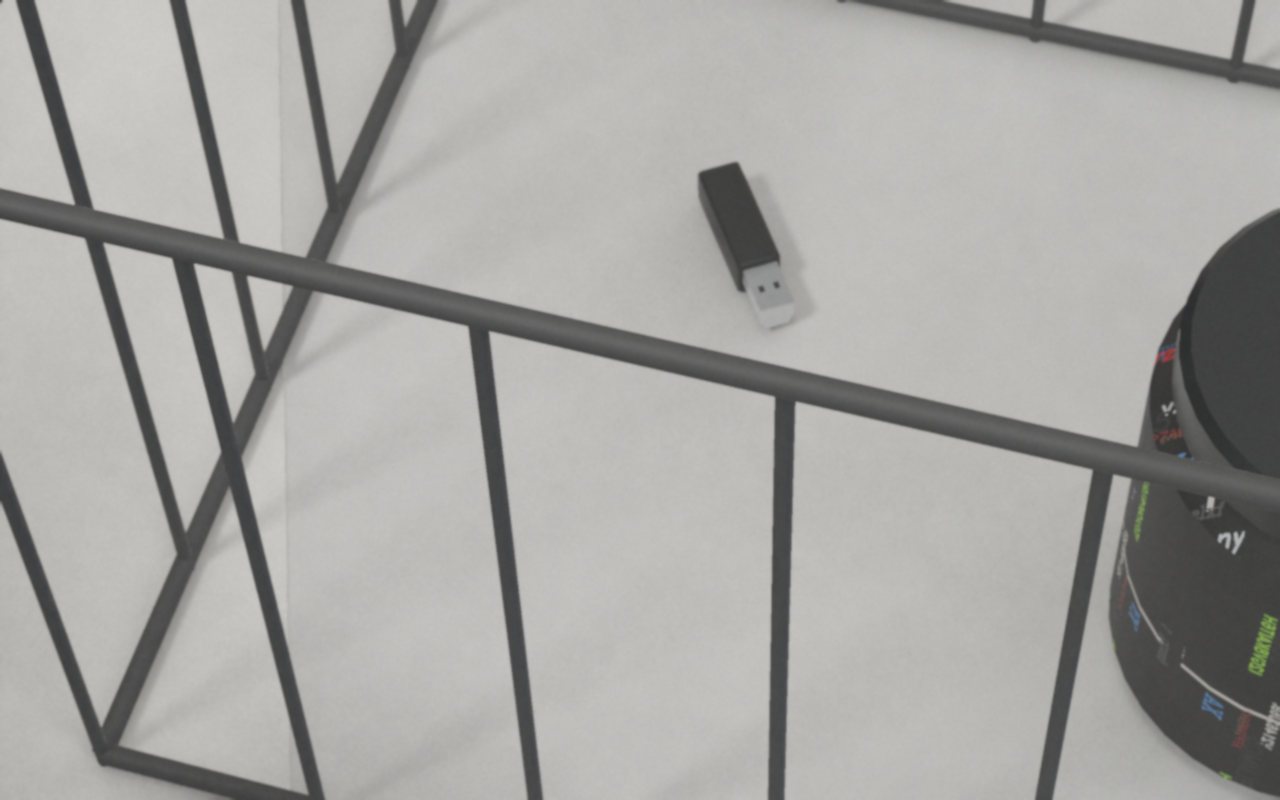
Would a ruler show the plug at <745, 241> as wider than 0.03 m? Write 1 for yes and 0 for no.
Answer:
0
